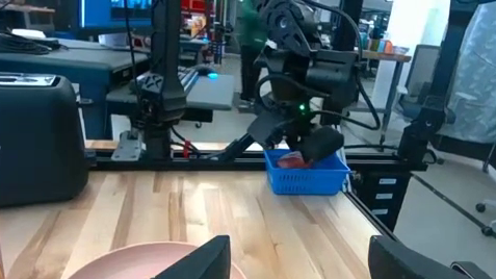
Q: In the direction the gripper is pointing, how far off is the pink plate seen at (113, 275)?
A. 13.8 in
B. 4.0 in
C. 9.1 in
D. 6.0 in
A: C
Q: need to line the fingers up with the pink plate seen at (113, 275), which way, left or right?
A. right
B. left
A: B
